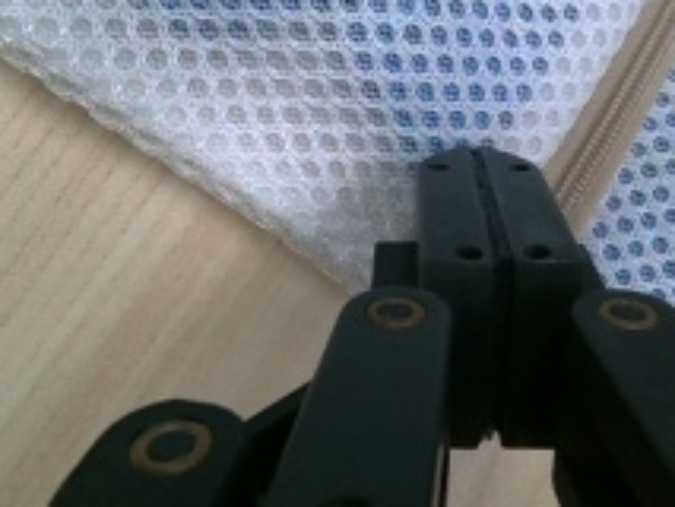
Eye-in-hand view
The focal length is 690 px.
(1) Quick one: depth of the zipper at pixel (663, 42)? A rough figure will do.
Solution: approximately 114 millimeters
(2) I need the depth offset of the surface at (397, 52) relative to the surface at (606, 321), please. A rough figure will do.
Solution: approximately 37 millimeters
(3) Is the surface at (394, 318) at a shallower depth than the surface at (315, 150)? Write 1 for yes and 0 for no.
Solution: 1
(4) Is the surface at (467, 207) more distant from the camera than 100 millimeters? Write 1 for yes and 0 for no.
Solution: 0
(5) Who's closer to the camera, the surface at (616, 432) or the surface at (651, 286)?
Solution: the surface at (616, 432)
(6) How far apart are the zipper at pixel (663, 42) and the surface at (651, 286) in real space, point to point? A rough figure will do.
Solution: approximately 45 millimeters
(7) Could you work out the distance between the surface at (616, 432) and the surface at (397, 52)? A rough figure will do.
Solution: approximately 66 millimeters
